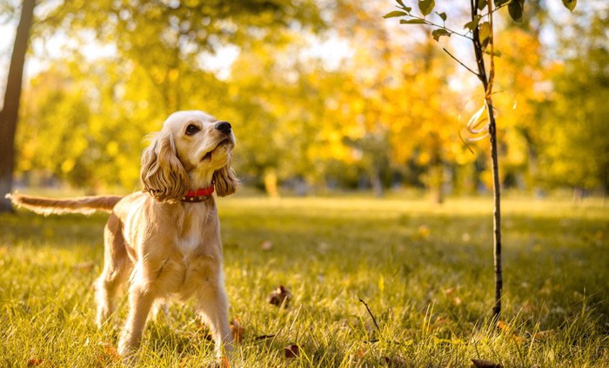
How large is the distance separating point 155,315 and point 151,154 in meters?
0.93

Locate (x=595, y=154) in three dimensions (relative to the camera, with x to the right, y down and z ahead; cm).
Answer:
(1192, -121, 1931)

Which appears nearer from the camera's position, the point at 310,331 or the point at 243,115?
the point at 310,331

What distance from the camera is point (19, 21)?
7320 millimetres

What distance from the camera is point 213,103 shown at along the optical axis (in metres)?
9.59

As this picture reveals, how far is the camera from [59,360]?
1905 millimetres

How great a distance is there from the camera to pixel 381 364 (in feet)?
6.49

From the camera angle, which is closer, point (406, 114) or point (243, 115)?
point (243, 115)

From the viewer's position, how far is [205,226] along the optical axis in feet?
7.97

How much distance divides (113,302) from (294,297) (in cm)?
111

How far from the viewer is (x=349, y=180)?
49.5 meters

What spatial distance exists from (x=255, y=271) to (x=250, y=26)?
24.5 ft

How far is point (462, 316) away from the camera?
2758 millimetres

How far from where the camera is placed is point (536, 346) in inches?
82.7

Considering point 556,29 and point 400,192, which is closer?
point 556,29

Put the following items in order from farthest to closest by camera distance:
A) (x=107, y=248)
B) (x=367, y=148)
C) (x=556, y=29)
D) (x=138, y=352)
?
(x=367, y=148), (x=556, y=29), (x=107, y=248), (x=138, y=352)

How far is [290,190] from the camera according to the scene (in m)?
49.8

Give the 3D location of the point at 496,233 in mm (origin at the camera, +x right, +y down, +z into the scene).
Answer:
(999, 258, 2455)

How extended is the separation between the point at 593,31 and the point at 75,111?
19.4 m

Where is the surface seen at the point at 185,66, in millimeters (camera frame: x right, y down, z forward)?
(-2308, -2283, 9164)

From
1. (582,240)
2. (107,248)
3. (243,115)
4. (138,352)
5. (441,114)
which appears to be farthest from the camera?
(441,114)

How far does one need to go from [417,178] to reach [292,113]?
121 ft

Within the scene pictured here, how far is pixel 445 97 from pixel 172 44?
8.17 m
